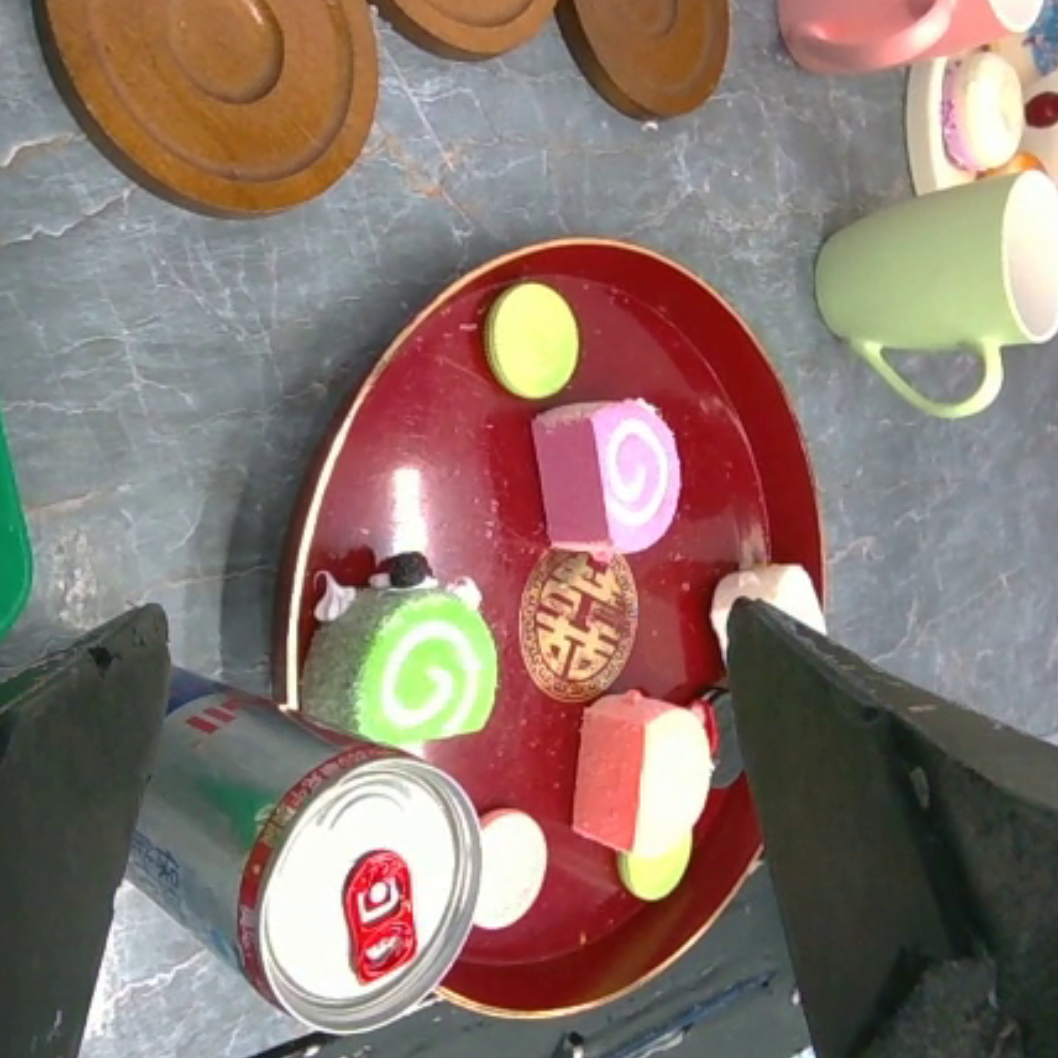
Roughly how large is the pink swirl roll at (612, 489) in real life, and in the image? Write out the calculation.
Actual size: about 5.7 cm
Edge pixels: (600, 404), (622, 553)
Size in pixels = sqrt((622 - 600)^2 + (553 - 404)^2) = 151 px
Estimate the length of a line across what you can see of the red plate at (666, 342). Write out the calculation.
Actual size: about 29.0 cm
Edge pixels: (453, 1001), (628, 244)
Size in pixels = sqrt((628 - 453)^2 + (1001 - 244)^2) = 777 px
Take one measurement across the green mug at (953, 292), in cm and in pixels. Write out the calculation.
Actual size: about 10.9 cm
Edge pixels: (921, 196), (991, 404)
Size in pixels = sqrt((991 - 921)^2 + (404 - 196)^2) = 219 px
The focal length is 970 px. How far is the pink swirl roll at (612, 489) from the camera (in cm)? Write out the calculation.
Distance from the camera = focal length * actual size / size in pixels = 970 * 5.7 / 151 = 36.6 cm
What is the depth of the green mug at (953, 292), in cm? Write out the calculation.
Distance from the camera = focal length * actual size / size in pixels = 970 * 10.9 / 219 = 48.3 cm
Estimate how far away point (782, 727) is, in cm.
12.1
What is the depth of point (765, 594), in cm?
43.1
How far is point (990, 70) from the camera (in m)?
0.582
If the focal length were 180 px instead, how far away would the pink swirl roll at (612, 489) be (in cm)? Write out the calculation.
Distance from the camera = focal length * actual size / size in pixels = 180 * 5.7 / 151 = 6.8 cm
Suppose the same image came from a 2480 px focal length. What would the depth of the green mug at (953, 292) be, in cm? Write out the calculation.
Distance from the camera = focal length * actual size / size in pixels = 2480 * 10.9 / 219 = 123.4 cm
